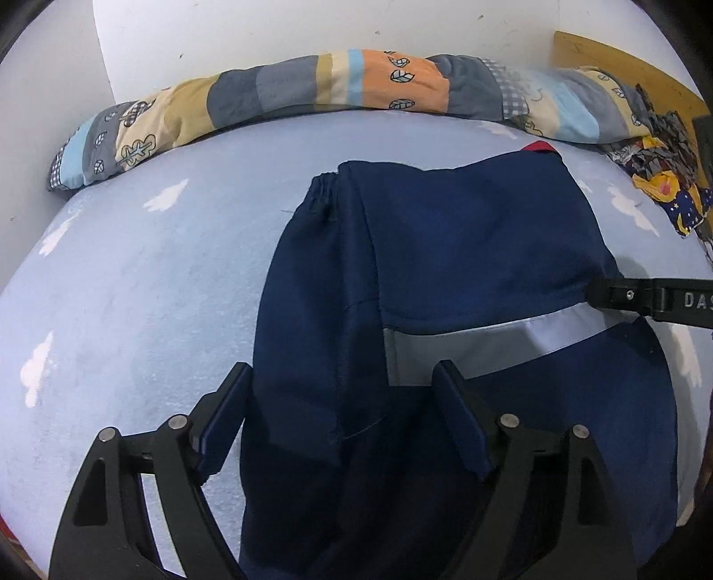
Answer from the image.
i need the depth for the spot at (209, 365)
Answer:
14.6 cm
Quick check: how far is the spot at (364, 438) from the spot at (209, 365)?
Answer:
10.3 cm
Next, the distance between the spot at (158, 388) and the spot at (302, 76).
Answer:
51.8 cm
which one is more distant the spot at (391, 335) or the spot at (364, 438)
Answer:
the spot at (391, 335)
Depth of the spot at (407, 437) from the viewer?
Answer:
9.6 cm
